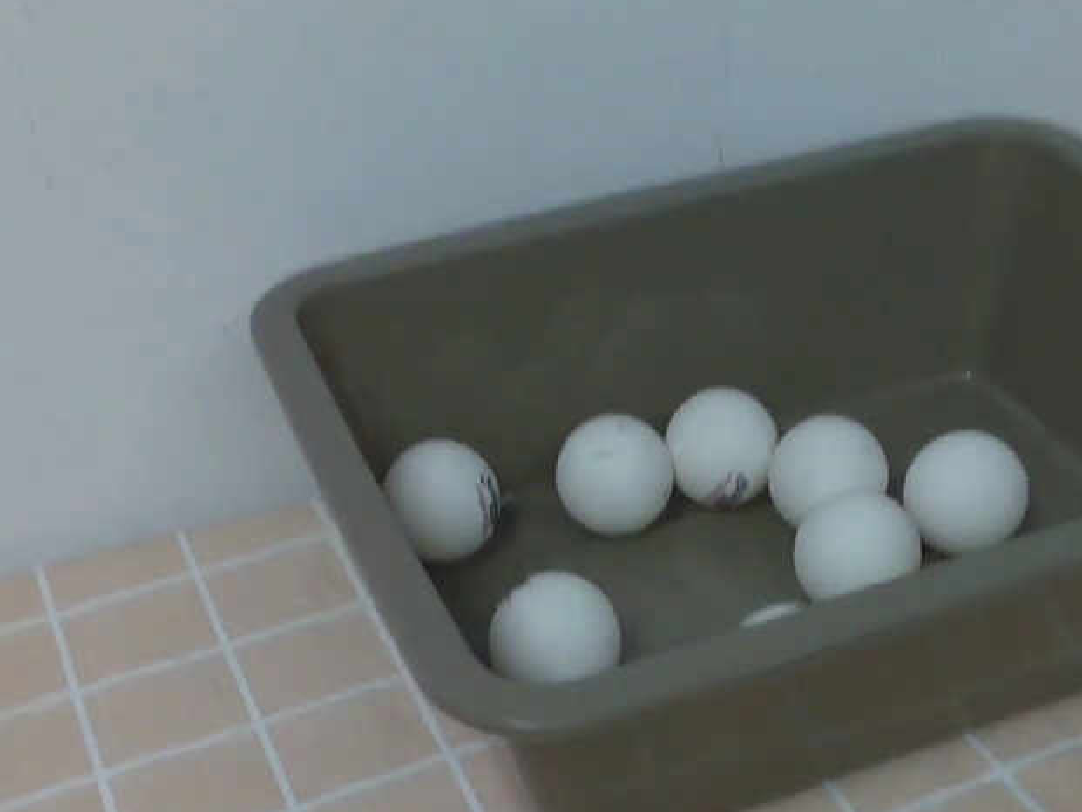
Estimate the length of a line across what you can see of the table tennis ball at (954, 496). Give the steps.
Real size: about 3.8 cm
Edges: (914, 517), (1020, 464)
Size in the image = sqrt((1020 - 914)^2 + (517 - 464)^2) = 119 px
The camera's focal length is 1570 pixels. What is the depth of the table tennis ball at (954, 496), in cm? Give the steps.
Distance = focal length * real size / size in the image = 1570 * 3.8 / 119 = 50.1 cm
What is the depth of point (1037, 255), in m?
0.578
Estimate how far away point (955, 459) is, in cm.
51.3
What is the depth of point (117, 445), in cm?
53.8
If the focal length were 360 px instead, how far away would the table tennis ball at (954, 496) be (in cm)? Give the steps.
Distance = focal length * real size / size in the image = 360 * 3.8 / 119 = 11.5 cm
